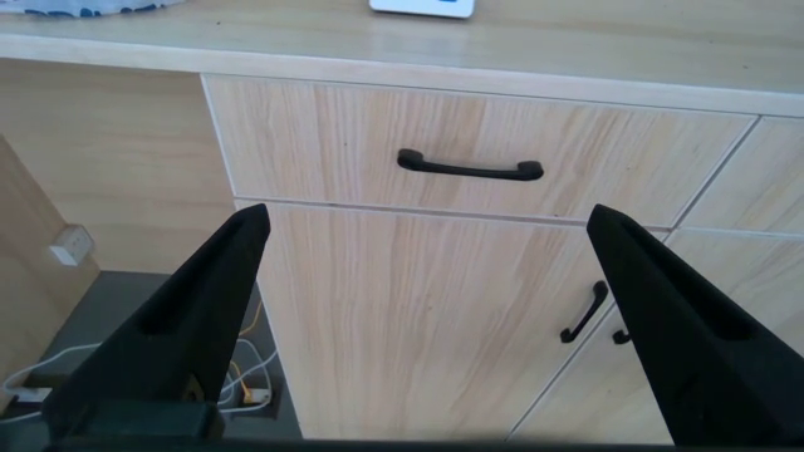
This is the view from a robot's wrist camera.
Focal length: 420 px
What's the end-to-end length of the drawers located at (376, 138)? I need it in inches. around 17.6 inches
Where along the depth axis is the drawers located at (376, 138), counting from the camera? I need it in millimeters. Somewhere near 361 millimeters.
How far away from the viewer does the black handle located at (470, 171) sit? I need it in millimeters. Looks like 372 millimeters.
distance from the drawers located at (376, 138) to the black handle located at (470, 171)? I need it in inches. Estimated: 3.5 inches.
